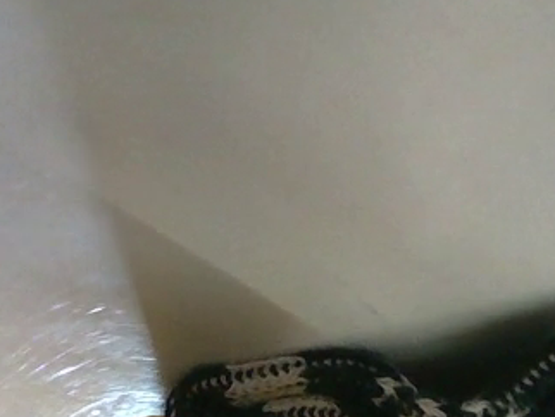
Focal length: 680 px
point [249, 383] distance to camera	8.6 cm.
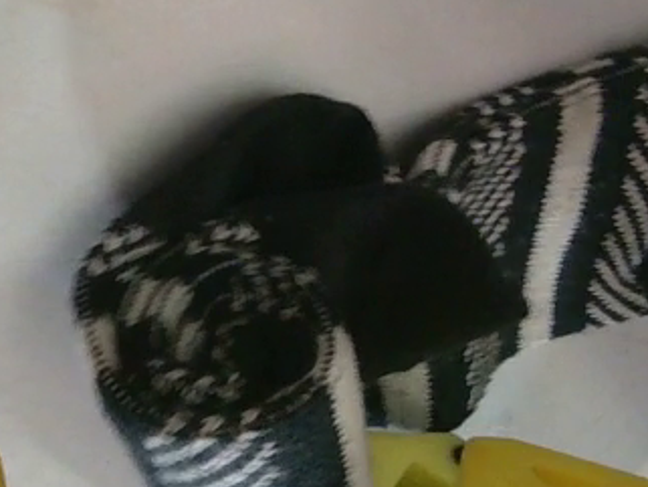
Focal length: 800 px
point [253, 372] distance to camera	11.8 cm.
